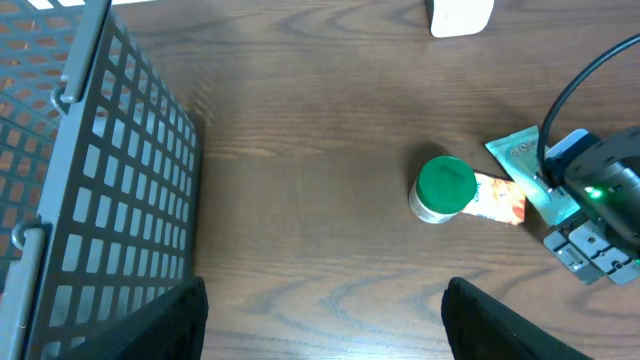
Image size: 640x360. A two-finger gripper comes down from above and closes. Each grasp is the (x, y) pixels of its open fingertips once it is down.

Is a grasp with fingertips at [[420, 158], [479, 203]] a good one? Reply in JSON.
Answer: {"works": true}

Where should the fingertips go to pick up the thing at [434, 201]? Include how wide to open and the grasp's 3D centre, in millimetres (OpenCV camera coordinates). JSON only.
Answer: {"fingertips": [[413, 167], [470, 213]], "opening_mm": 86, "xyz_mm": [145, 12, 395]}

